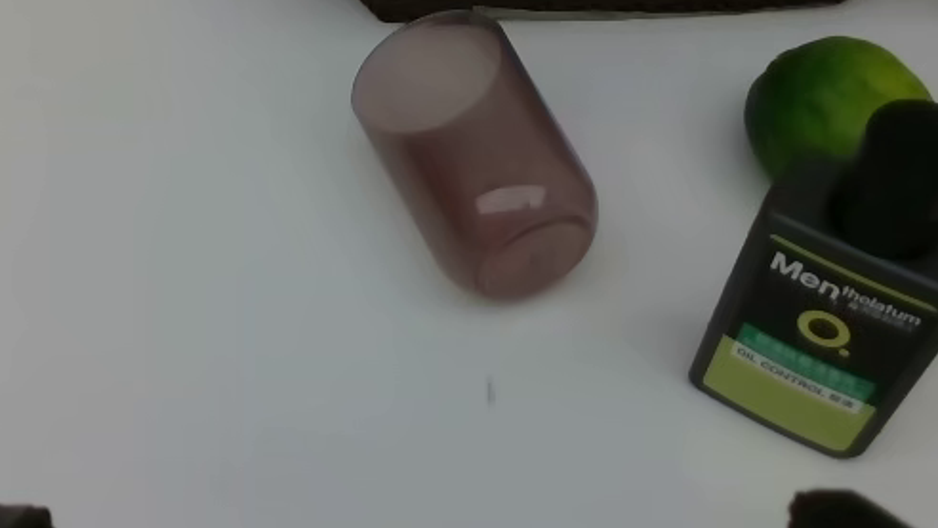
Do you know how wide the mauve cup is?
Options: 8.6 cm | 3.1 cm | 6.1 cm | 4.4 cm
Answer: 6.1 cm
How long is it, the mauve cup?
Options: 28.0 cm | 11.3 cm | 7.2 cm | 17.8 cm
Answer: 11.3 cm
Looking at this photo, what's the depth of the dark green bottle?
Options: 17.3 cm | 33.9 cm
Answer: 33.9 cm
